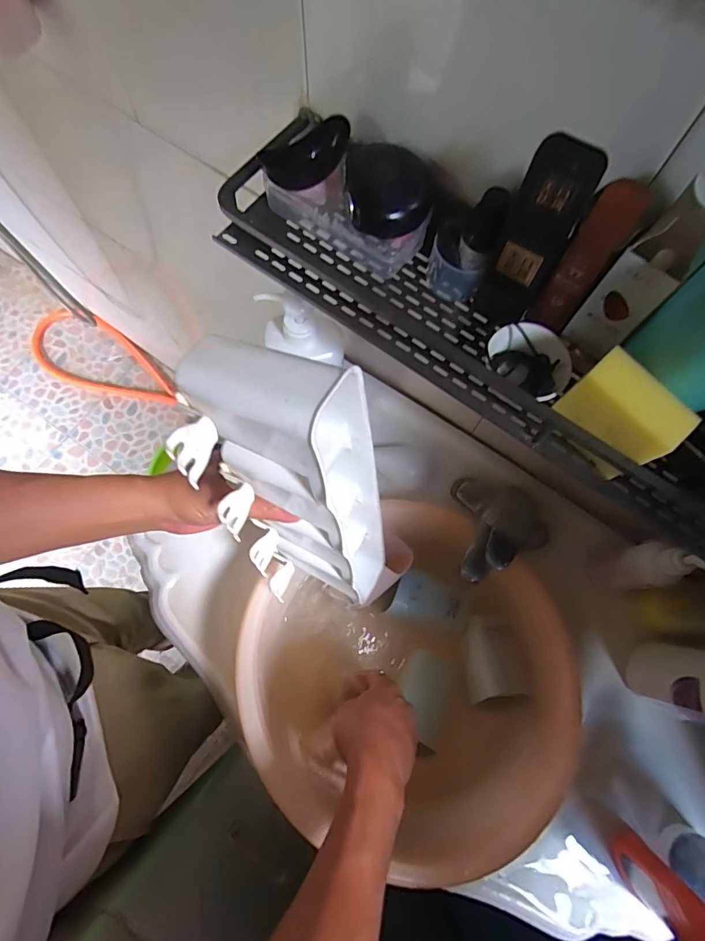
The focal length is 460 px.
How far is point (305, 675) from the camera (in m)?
0.444
